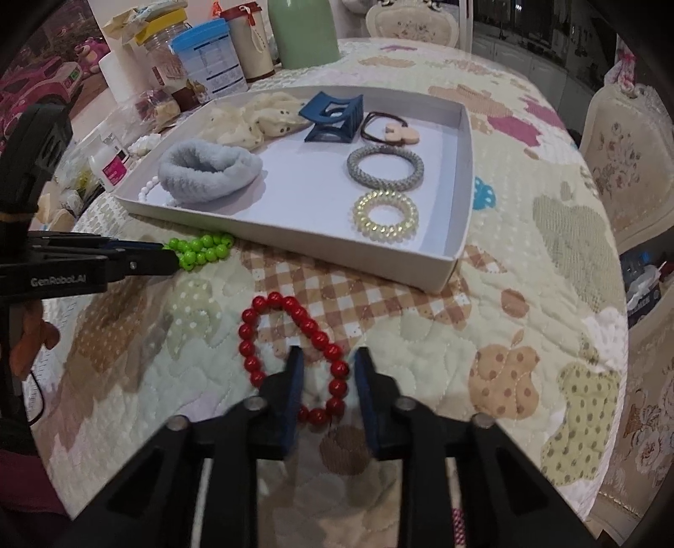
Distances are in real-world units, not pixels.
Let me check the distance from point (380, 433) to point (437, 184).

175 mm

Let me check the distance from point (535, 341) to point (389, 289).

97 mm

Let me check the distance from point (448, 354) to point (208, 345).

137 mm

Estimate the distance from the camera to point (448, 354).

120 mm

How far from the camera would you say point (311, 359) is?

130 mm

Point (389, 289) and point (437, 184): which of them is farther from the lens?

point (437, 184)

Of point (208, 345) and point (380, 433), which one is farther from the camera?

point (208, 345)

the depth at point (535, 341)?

111 mm

